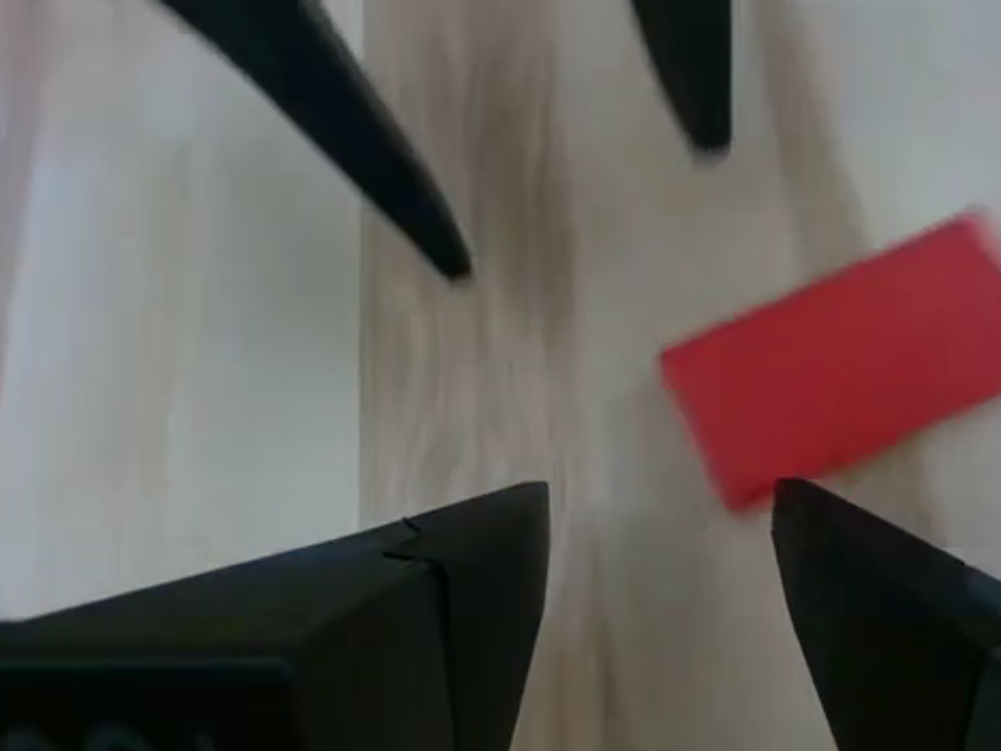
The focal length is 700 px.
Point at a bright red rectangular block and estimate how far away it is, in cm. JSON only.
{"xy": [818, 377], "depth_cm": 11.5}
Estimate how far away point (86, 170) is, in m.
0.17
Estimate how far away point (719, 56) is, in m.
0.11
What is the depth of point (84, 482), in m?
0.15
